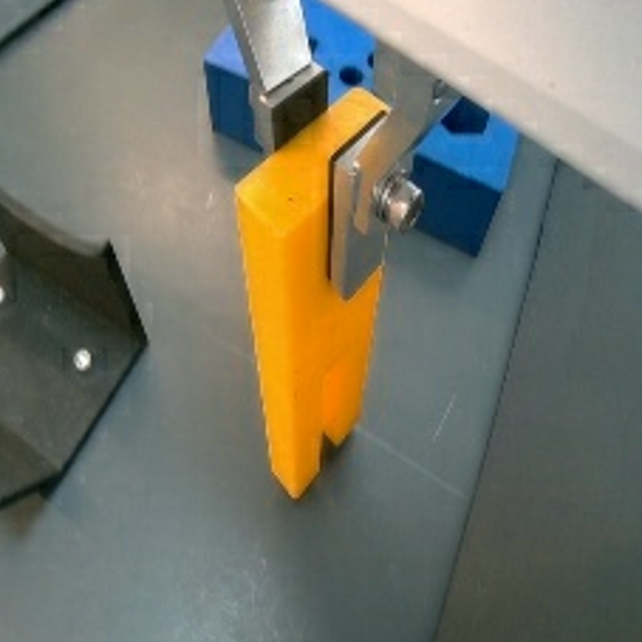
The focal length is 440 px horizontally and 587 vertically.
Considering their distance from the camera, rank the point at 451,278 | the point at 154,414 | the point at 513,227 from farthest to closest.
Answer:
1. the point at 513,227
2. the point at 451,278
3. the point at 154,414

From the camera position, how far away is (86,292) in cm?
26.5

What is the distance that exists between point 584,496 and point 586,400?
0.140 ft

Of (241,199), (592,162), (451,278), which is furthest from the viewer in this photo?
(451,278)

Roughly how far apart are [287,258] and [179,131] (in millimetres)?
278

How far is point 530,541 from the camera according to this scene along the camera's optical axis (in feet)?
0.690

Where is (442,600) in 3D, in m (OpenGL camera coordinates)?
(0.063, -0.109, -0.230)

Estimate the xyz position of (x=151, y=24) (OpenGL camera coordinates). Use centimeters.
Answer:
(-16.9, 22.2, -43.1)

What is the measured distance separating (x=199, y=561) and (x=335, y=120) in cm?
18.3

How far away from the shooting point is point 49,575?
223mm

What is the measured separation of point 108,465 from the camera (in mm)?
248

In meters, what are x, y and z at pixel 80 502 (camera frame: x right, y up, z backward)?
(-0.134, -0.076, -0.239)

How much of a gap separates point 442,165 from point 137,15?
33.9 cm

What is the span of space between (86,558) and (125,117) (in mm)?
273

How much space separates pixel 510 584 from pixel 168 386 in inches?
8.02

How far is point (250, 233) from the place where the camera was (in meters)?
0.139

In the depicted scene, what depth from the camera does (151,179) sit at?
0.344m

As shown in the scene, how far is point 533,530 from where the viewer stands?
213 mm

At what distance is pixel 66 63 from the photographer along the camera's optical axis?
0.400 meters

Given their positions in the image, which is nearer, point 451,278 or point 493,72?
point 493,72

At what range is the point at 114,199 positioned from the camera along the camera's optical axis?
333 mm

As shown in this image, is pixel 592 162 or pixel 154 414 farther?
pixel 154 414
